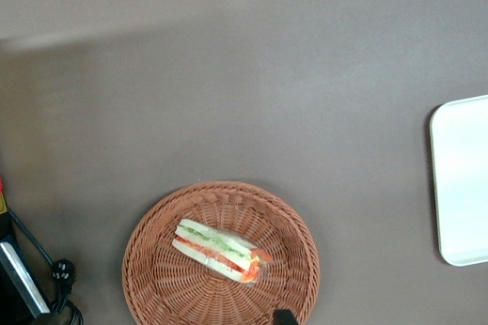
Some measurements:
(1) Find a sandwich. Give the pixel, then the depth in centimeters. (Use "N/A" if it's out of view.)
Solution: (x=220, y=249), 49.4 centimetres
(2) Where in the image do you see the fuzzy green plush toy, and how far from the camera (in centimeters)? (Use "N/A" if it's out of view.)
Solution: N/A
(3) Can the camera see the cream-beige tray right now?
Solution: yep
